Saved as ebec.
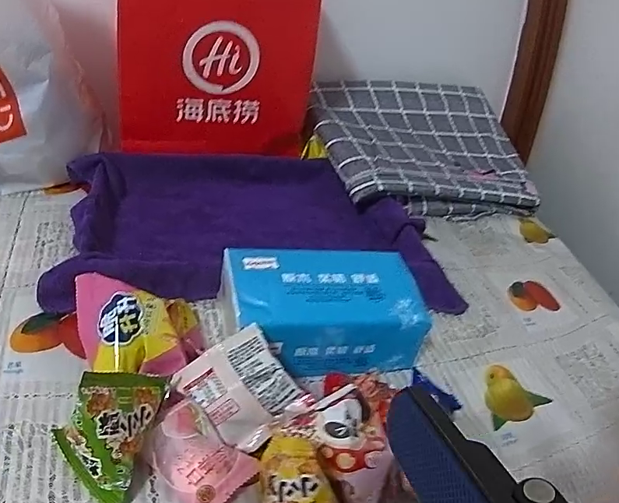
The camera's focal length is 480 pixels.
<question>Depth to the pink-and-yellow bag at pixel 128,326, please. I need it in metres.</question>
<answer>0.29 metres</answer>
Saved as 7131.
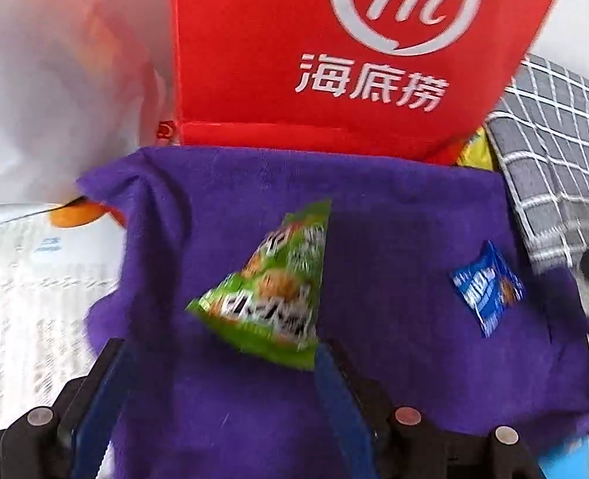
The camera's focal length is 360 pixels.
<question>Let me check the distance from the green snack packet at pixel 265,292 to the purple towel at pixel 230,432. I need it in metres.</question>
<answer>0.07 metres</answer>
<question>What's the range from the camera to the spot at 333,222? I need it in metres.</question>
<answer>0.24 metres</answer>
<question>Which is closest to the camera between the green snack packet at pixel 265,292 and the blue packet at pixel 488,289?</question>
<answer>the green snack packet</answer>
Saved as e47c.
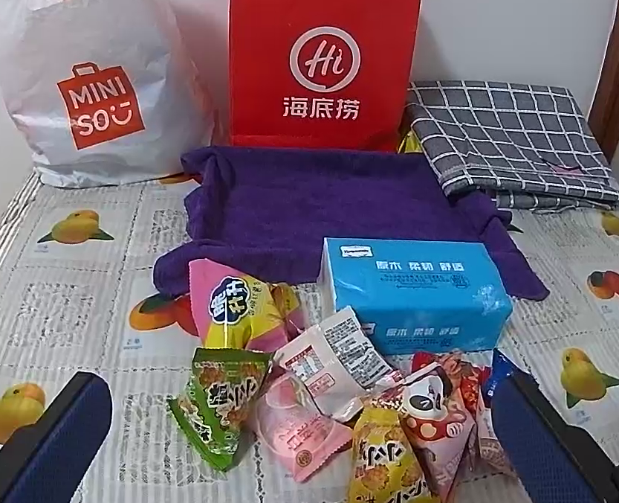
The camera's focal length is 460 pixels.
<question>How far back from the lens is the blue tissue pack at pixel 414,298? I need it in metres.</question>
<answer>0.35 metres</answer>
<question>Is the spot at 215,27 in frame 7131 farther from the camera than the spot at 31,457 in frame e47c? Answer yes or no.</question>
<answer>yes</answer>
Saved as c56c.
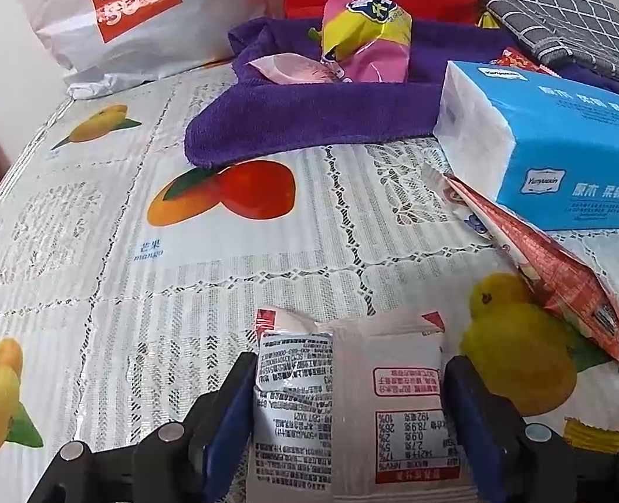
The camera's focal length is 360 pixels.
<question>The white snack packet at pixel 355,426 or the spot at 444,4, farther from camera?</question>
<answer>the spot at 444,4</answer>
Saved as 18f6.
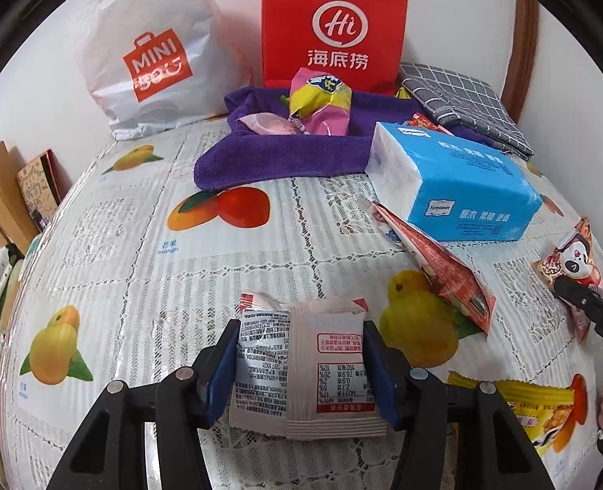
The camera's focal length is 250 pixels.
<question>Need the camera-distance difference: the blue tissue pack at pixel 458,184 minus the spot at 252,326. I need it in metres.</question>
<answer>0.03 metres</answer>
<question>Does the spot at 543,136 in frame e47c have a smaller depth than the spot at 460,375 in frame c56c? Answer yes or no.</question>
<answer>no</answer>
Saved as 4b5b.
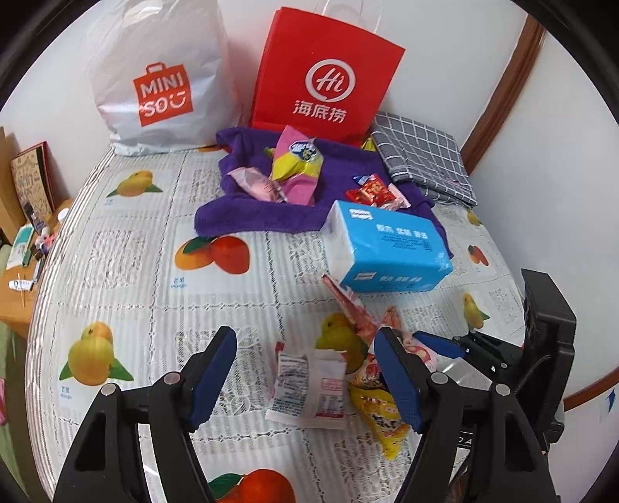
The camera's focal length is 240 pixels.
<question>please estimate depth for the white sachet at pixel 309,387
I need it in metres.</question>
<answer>0.17 metres</answer>
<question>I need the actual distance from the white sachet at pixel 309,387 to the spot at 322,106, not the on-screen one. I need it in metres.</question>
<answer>0.42 metres</answer>
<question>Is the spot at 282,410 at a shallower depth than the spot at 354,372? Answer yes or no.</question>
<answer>yes</answer>
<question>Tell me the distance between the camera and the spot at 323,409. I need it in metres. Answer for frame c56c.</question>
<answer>0.09 metres</answer>
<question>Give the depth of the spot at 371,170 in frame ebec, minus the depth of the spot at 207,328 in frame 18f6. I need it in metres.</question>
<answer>0.44 metres</answer>
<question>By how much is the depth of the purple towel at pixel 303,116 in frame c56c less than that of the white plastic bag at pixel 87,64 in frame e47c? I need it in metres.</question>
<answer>0.23 metres</answer>
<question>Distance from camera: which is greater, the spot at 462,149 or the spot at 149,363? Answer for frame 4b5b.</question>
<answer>the spot at 462,149</answer>
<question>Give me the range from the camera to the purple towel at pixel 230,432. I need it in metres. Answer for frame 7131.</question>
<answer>0.16 metres</answer>
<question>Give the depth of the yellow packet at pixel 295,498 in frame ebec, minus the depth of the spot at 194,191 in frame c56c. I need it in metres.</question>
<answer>0.04 metres</answer>
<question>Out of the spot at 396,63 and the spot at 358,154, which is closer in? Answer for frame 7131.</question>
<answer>the spot at 396,63</answer>
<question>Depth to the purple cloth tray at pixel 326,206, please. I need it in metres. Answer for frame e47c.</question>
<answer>0.53 metres</answer>
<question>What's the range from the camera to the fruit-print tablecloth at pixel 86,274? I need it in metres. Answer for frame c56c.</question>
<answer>0.16 metres</answer>
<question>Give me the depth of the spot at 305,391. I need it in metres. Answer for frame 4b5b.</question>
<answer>0.17 metres</answer>
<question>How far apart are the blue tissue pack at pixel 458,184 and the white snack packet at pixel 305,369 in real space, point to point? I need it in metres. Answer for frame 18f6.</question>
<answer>0.14 metres</answer>
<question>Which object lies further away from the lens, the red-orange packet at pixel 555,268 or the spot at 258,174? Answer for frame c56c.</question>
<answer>the spot at 258,174</answer>
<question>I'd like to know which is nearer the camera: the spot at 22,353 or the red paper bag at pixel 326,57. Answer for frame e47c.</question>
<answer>the spot at 22,353</answer>
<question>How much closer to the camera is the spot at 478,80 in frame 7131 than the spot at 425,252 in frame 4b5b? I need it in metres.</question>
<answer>0.05 metres</answer>
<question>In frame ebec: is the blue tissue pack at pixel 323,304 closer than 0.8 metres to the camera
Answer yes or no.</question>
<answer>yes</answer>
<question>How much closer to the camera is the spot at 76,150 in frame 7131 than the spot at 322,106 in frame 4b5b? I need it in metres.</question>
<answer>0.18 metres</answer>
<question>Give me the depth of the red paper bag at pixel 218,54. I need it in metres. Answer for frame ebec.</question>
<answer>0.49 metres</answer>
